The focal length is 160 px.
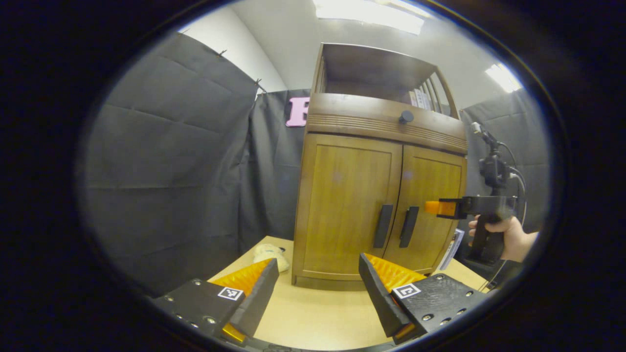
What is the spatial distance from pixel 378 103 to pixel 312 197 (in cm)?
47.4

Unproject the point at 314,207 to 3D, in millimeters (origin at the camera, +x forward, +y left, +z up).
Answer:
(525, -8, -114)

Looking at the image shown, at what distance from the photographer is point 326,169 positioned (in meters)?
0.519

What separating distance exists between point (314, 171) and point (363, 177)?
168 millimetres

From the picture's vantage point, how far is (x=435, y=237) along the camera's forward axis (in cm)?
47.4

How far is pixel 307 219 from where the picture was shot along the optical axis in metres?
0.528

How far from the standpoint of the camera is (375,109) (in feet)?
1.644

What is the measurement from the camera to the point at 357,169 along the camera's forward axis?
0.512 meters

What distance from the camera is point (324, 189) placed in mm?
521

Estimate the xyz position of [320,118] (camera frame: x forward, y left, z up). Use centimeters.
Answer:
(51.8, -2.9, 24.2)

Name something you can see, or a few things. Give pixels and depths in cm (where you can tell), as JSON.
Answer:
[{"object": "wooden bench", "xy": [318, 313]}, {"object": "shoe cabinet", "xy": [379, 195], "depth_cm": 50.7}]

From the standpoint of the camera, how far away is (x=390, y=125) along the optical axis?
1.627ft

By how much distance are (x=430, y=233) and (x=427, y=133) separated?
1.520ft

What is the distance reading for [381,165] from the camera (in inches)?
19.91

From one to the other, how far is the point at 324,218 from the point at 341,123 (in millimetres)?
383
